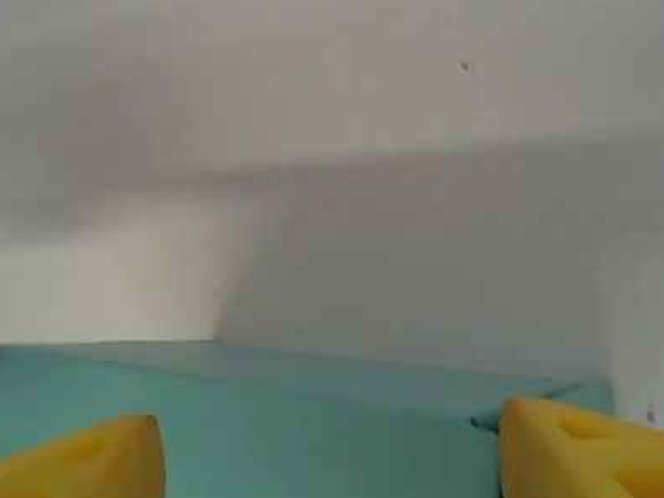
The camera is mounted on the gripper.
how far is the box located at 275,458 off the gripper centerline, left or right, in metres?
0.009 metres left.
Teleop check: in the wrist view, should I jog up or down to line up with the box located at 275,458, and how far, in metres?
Estimate: 0.041 metres down.
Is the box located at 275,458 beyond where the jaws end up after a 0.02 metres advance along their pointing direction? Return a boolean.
True
